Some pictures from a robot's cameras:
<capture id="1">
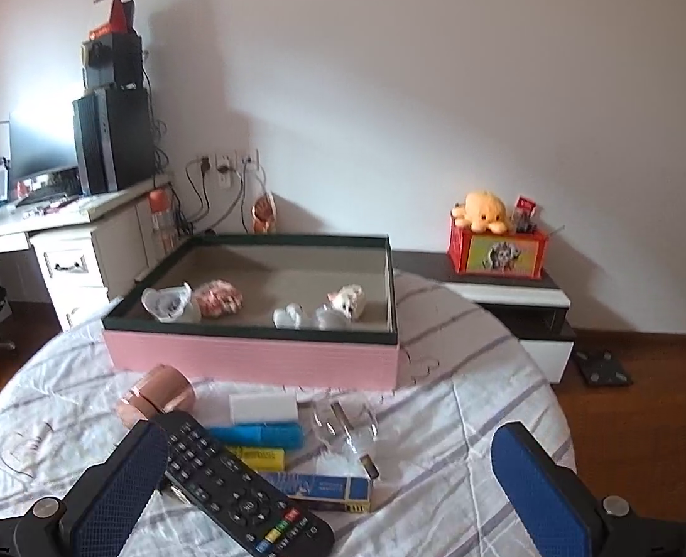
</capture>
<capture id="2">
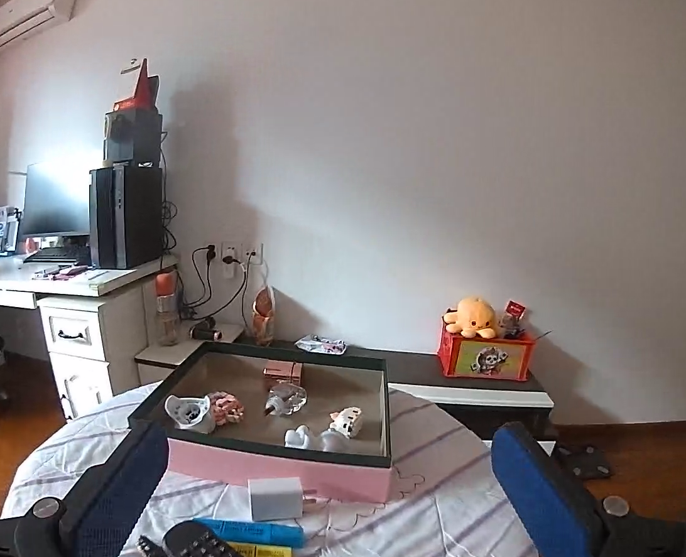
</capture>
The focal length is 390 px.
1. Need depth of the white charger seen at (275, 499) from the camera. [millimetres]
Depth: 300 millimetres.
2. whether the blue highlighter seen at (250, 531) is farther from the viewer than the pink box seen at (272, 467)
no
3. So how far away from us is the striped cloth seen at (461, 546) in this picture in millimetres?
Depth: 273 millimetres.
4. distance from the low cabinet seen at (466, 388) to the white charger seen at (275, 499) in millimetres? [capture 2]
Roughly 1053 millimetres.
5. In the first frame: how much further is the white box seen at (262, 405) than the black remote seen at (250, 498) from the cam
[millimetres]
63 millimetres behind.
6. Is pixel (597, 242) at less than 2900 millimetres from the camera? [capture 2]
yes
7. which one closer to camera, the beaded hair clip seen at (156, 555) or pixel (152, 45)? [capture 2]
The beaded hair clip seen at (156, 555) is closer.
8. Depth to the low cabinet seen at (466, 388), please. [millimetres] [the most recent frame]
Estimated at 1221 millimetres.
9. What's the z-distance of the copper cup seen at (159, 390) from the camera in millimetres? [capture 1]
I'd estimate 261 millimetres.
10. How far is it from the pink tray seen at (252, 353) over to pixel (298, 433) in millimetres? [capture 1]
Close to 85 millimetres.
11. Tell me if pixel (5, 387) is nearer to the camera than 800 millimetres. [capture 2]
no
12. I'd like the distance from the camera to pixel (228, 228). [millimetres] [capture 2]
Roughly 1473 millimetres.
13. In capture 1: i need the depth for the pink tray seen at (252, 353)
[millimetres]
Its depth is about 312 millimetres.
